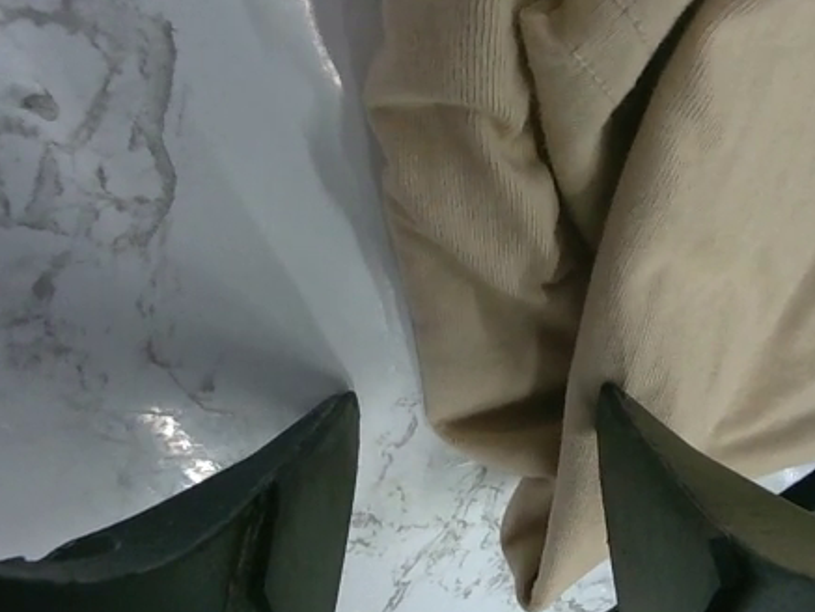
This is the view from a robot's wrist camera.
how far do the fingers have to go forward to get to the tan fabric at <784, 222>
Something like 2.8 cm.
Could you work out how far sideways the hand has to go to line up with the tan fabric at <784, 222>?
6.3 cm to the right to line up with the tan fabric at <784, 222>.
